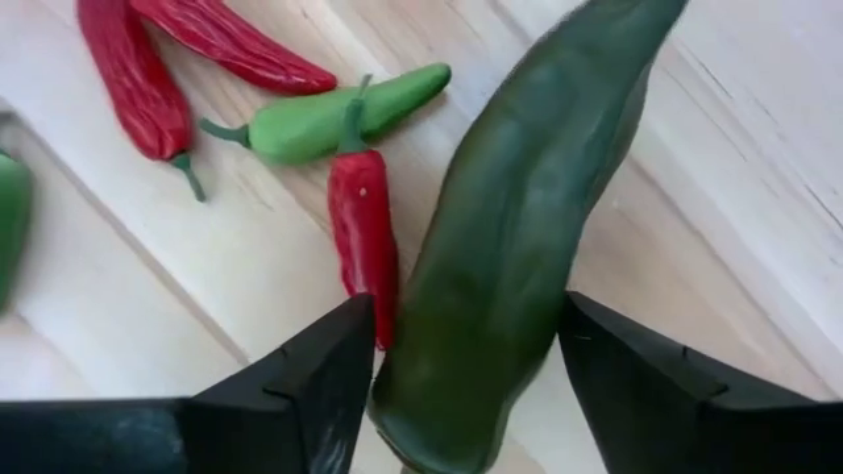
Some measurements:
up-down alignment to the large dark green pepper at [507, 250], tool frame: 0.023 m up
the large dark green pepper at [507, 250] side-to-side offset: 0.006 m to the right
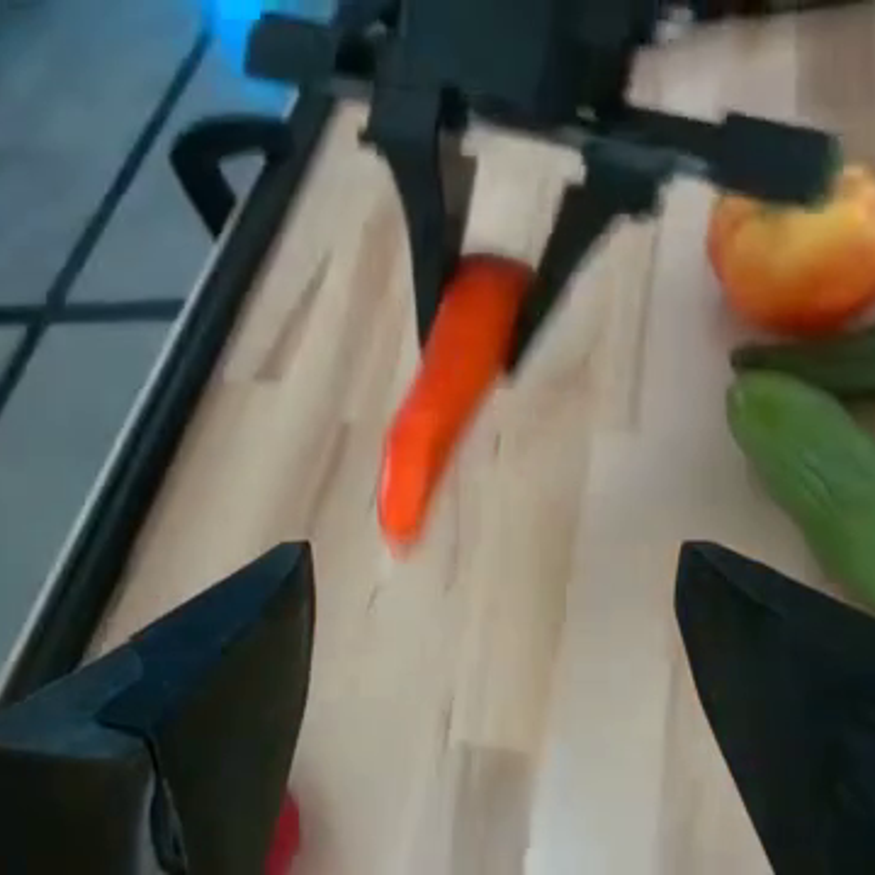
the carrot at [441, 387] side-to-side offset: 0.005 m to the left
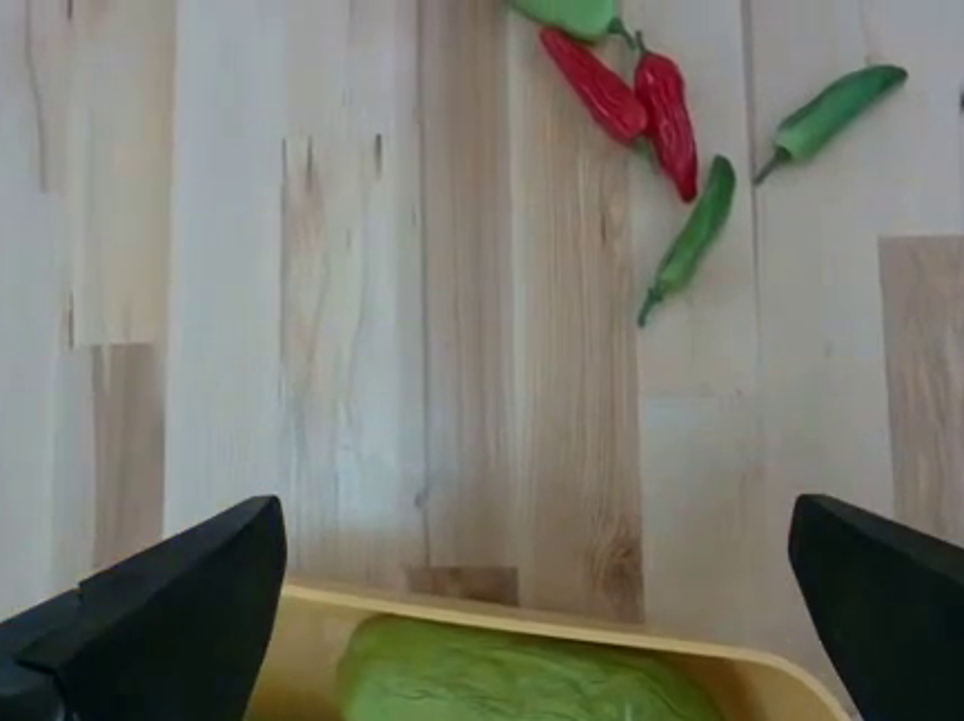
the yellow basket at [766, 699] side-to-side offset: 0.075 m to the right
